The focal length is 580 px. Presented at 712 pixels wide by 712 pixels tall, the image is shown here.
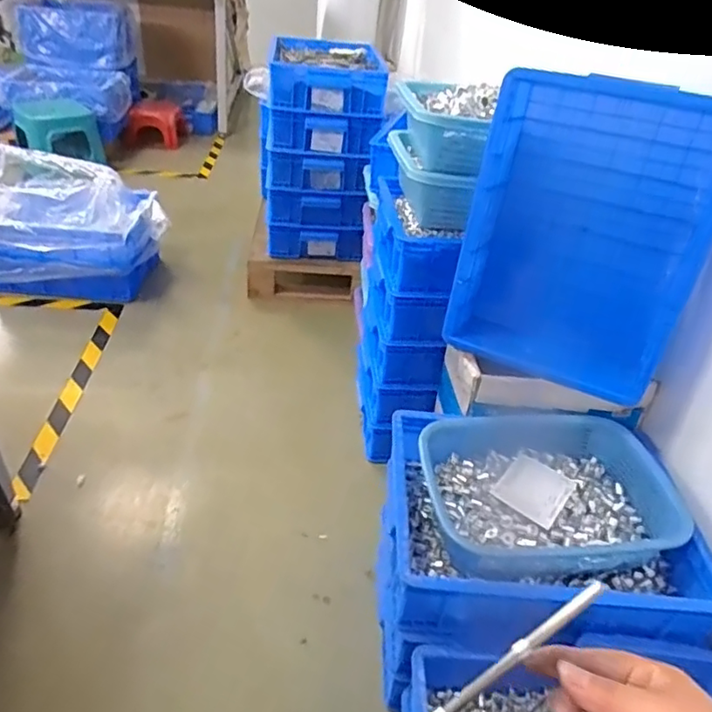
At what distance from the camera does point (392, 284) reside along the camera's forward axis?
1.056 m

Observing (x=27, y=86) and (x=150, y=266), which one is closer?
(x=150, y=266)

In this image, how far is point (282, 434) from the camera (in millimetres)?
1390

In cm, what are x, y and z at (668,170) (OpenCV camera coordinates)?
(43.7, -25.9, 81.2)

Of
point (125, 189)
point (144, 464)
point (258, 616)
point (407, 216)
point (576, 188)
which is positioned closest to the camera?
point (576, 188)

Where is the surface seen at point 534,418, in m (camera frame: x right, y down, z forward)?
(0.290, 0.101, 0.943)

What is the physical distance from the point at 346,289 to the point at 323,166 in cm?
36.9

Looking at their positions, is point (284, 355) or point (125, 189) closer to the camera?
point (284, 355)

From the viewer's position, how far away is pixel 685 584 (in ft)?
2.565

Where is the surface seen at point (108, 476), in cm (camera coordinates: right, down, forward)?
(-50.3, 24.6, 118.2)

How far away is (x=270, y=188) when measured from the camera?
63.63 inches

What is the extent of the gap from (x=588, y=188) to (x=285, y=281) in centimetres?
103.0

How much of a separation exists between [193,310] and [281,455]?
1.539 feet

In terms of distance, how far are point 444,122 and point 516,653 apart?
76.6cm

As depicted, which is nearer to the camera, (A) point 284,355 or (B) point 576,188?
(B) point 576,188

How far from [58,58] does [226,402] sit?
1.917 m

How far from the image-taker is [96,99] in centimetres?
228.4

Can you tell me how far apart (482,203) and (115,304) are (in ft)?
3.874

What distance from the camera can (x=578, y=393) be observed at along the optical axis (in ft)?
3.121

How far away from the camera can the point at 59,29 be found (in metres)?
2.364

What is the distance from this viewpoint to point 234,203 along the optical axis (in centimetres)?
227.5

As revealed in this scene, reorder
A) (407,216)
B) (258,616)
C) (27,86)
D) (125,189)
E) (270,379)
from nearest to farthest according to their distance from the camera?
(258,616)
(407,216)
(270,379)
(125,189)
(27,86)

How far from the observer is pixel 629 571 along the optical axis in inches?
30.72
